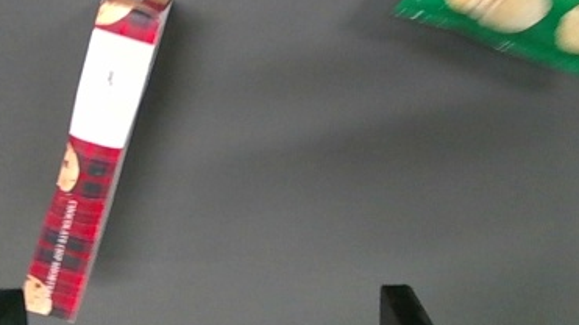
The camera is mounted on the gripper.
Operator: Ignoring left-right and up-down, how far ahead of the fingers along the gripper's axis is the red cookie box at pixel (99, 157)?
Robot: 22.1 centimetres
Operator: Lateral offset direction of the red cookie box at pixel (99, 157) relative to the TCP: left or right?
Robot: Left
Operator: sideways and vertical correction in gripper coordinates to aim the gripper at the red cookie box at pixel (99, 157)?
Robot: 7.8 centimetres left and 2.4 centimetres down
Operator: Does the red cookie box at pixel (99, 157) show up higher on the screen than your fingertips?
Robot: Yes
